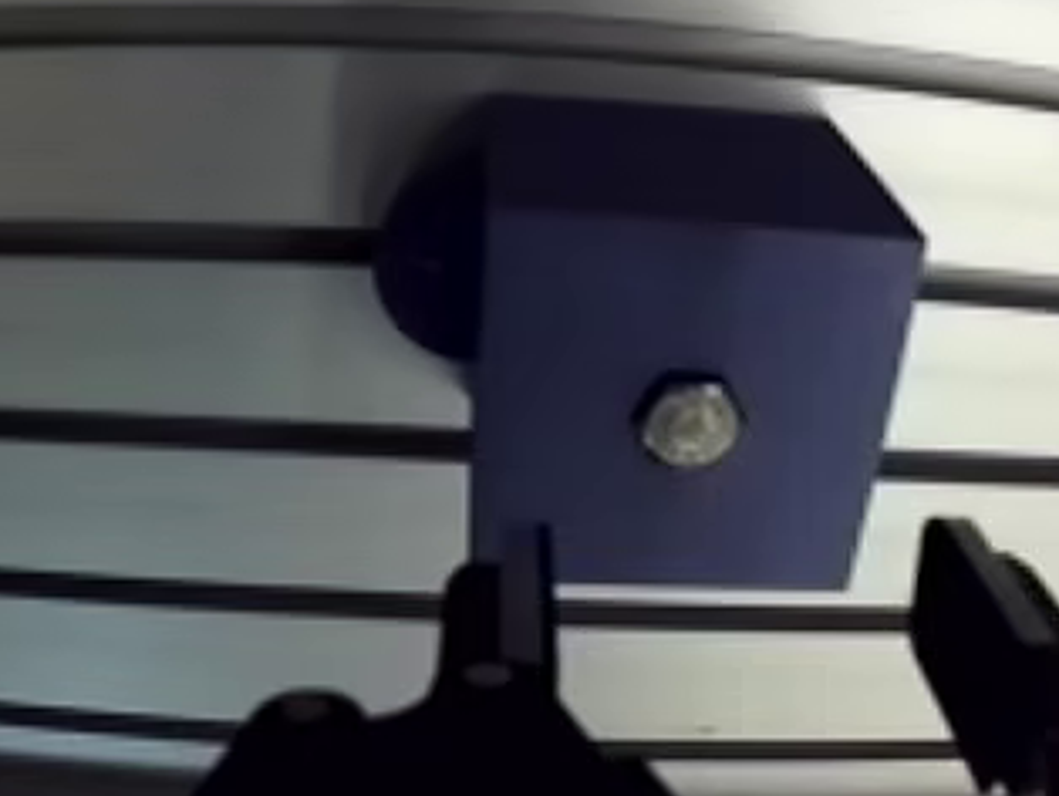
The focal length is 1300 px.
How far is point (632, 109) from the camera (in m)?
0.263
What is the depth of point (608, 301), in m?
0.215
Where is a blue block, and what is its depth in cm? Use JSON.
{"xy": [575, 298], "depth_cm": 21.5}
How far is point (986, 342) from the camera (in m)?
0.298
